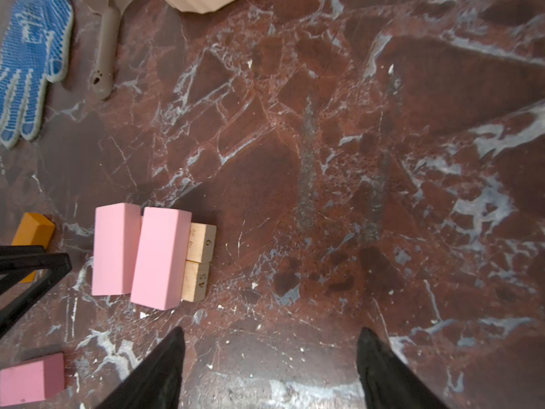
1. Scanning the image like a line of Arabic text, which would you come to first, the tan block at (196, 273) or the darker pink block at (32, 381)?
the tan block
2. To correct an aim that landed on the tan block at (196, 273) when the orange block at (34, 232) was the target, which way in the image should it move, right or left?
left
3. With a dark bar growing down from the image's top, would the darker pink block at (32, 381) stay uncovered longer than the tan block at (196, 273)?
yes
4. If the camera panned right, would the orange block at (34, 232)'s distance from the centre of the view grow?
yes
5. If the image were rotated by two quarter turns, would the darker pink block at (32, 381) sit on the right or left?
right
